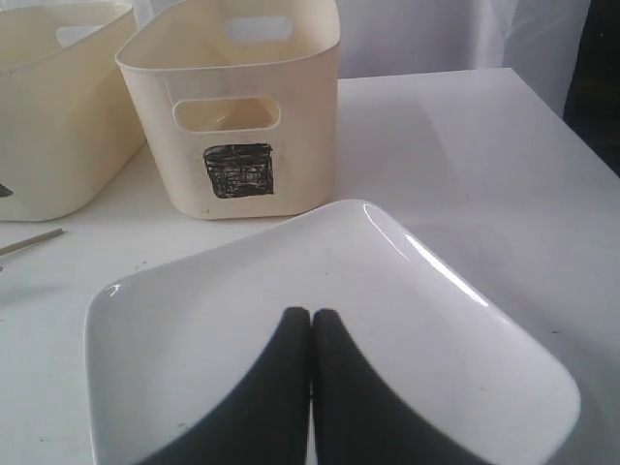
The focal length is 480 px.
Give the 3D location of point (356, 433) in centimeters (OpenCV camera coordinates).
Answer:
(0.7, 3.1, 6.7)

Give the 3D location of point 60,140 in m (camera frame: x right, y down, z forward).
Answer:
(-0.205, -0.059, 0.398)

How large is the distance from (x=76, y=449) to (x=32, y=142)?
0.236 m

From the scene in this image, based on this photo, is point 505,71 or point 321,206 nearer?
point 321,206

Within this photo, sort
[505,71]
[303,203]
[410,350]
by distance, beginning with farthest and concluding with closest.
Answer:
1. [505,71]
2. [303,203]
3. [410,350]

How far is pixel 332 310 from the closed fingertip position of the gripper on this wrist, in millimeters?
206

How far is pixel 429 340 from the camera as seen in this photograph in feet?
1.008

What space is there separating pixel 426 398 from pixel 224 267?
17.2cm

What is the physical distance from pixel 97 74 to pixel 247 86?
7.17 inches

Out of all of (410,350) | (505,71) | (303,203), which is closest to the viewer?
(410,350)

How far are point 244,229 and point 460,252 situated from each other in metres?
0.181

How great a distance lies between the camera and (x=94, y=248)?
1.329 feet

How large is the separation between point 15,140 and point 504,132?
18.79 inches

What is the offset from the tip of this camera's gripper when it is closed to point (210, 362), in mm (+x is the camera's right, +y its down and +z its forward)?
(-61, 63, 182)

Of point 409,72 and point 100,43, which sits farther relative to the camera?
point 409,72

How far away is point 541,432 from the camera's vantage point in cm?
25.3

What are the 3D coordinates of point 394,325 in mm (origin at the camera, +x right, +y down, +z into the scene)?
(57, 75, 318)

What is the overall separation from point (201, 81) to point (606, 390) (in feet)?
1.013

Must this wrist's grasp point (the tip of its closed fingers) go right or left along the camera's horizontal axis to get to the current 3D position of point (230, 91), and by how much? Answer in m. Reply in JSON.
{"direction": "left", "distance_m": 0.052}

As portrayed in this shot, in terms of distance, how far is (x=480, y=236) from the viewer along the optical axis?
1.285ft

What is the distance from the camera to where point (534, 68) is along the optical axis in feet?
2.376

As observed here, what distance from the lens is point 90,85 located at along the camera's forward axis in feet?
1.363

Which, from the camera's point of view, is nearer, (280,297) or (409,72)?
(280,297)

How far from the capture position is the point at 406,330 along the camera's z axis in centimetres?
31.5

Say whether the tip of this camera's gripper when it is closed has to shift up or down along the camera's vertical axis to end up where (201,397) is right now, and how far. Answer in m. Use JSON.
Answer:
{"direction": "down", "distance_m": 0.077}

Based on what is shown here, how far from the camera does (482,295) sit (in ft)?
1.026

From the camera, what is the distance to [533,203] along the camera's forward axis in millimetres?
426
